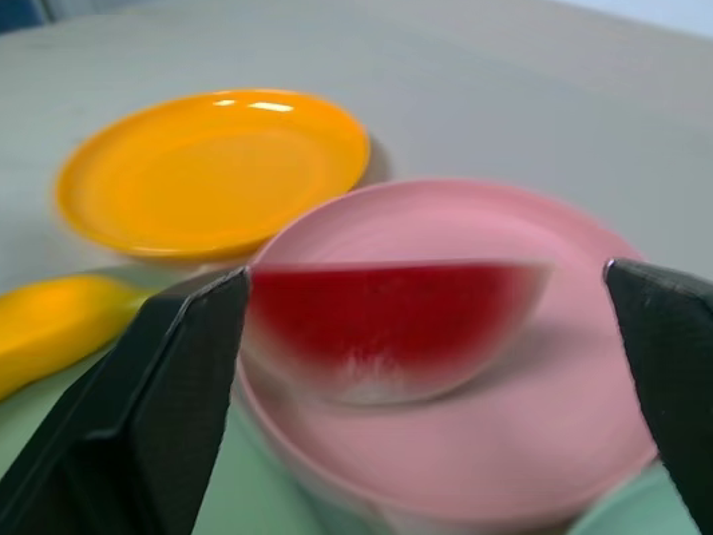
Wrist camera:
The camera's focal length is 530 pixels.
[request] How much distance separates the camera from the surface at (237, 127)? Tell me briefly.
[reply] Depth: 411 mm.
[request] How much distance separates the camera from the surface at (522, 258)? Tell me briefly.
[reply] Depth: 273 mm.
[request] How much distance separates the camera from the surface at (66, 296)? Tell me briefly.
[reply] Depth: 232 mm.
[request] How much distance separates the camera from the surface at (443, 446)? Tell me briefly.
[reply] Depth: 200 mm.
